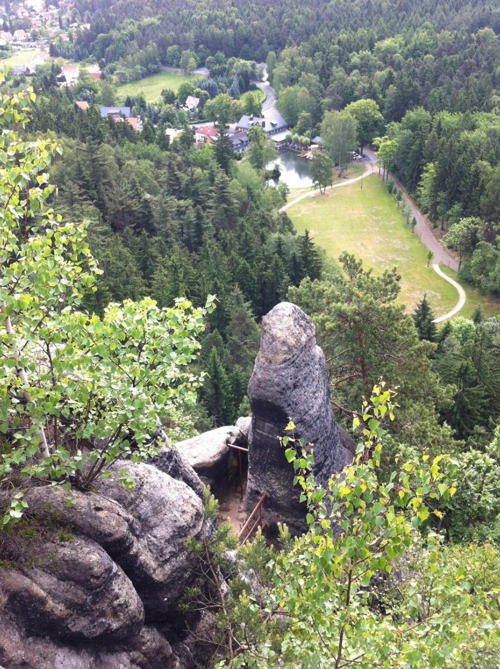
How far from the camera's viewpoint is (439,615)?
848 cm

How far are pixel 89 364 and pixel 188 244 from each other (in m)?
64.2

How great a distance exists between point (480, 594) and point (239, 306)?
42371 millimetres

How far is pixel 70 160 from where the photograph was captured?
2782 inches

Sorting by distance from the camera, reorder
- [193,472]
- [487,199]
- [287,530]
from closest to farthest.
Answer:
[287,530], [193,472], [487,199]

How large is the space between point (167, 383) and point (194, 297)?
4298 centimetres

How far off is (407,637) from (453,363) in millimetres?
35514

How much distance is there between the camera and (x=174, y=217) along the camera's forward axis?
71.8 meters

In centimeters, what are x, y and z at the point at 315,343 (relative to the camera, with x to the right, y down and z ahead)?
(221, 32, 1907)

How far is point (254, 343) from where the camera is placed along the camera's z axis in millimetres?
49372

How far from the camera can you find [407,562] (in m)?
16.3

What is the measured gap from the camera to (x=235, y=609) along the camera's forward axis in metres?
10.7

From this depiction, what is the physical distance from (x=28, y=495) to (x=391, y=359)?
20.7 metres

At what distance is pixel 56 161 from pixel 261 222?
27009 mm

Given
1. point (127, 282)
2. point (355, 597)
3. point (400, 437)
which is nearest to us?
point (355, 597)

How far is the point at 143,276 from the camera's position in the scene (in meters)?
58.8

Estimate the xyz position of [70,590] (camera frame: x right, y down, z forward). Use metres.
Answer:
(-3.09, 4.40, 9.71)

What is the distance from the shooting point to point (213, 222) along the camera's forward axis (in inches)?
3009

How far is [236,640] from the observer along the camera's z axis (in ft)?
35.2

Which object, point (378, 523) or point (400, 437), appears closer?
point (378, 523)

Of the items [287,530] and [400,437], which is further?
[400,437]

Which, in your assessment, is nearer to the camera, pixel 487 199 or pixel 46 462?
pixel 46 462

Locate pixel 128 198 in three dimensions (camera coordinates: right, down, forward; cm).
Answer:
(-1475, -1643, 6852)
